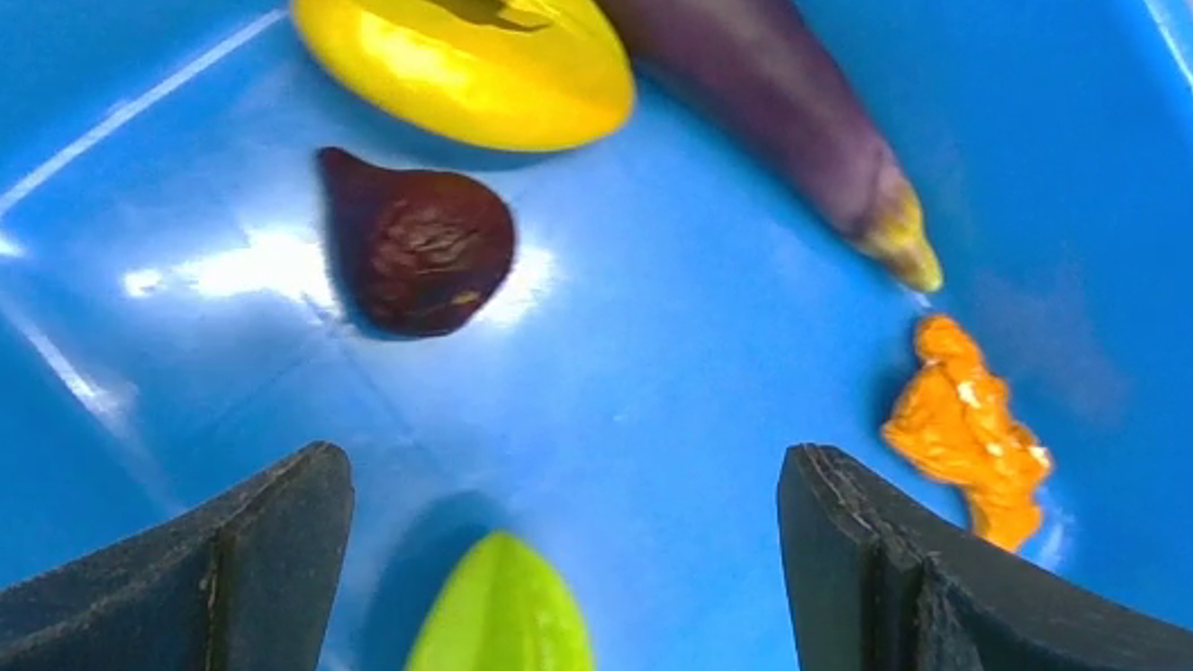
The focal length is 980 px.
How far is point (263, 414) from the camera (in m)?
0.284
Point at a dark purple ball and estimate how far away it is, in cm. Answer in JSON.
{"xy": [414, 242], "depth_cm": 25.3}
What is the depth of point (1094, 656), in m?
0.065
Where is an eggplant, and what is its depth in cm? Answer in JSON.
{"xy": [697, 12], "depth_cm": 28.1}
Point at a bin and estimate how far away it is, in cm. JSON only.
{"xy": [109, 68], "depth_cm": 26.1}
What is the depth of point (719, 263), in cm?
33.3
